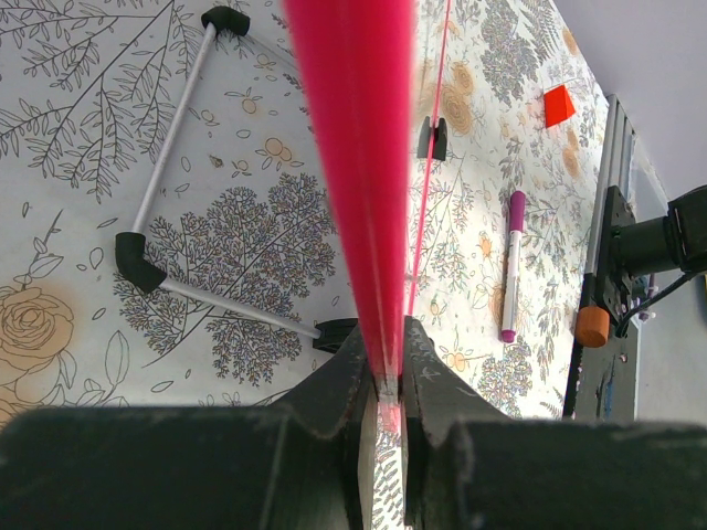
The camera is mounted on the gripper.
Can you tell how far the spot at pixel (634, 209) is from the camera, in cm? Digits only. 64.3
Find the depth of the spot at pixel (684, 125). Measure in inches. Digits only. 27.9
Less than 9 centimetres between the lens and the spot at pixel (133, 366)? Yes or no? no
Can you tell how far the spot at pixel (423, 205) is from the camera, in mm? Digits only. 335
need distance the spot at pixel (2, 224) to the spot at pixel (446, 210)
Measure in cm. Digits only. 26.3
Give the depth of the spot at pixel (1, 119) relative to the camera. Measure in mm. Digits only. 184
